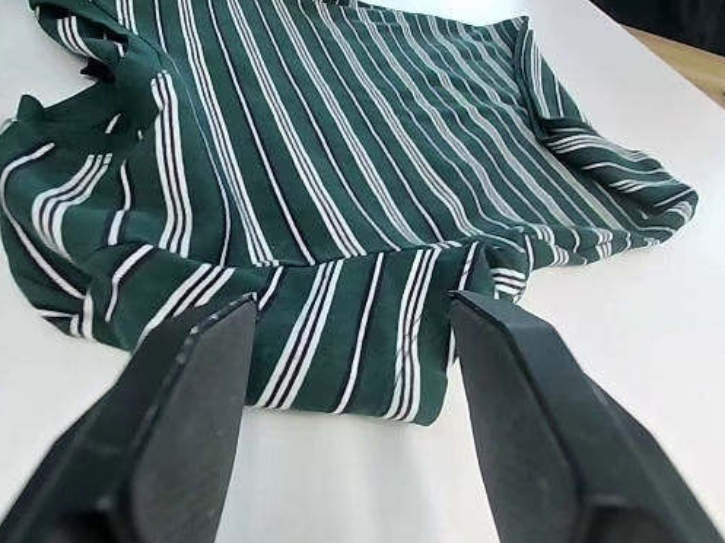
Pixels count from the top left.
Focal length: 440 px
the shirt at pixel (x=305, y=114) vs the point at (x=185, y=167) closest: the point at (x=185, y=167)
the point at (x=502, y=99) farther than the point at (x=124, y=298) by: 23.2 centimeters
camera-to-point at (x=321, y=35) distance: 34.9 centimeters
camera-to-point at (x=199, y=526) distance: 6.7 centimeters
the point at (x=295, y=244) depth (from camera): 18.5 centimeters
